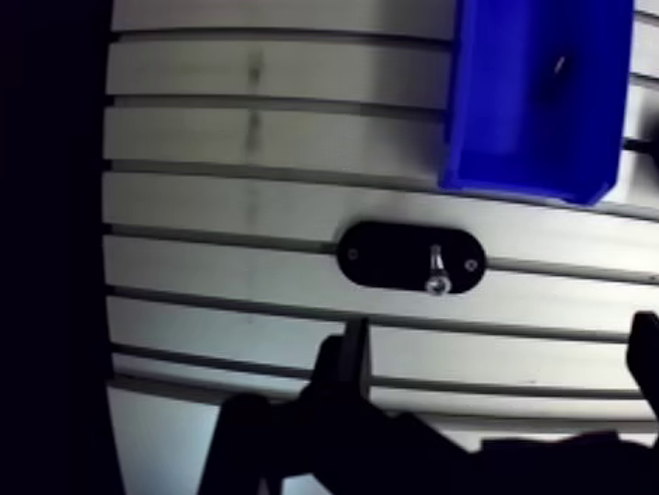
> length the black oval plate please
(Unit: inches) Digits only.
4.2
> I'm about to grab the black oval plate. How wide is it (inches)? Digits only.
1.8
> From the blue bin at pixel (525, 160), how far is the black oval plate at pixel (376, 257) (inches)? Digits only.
4.9
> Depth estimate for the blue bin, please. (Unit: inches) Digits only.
14.3
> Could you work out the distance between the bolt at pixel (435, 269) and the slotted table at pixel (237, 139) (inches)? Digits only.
6.6
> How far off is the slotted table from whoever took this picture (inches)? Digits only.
14.2
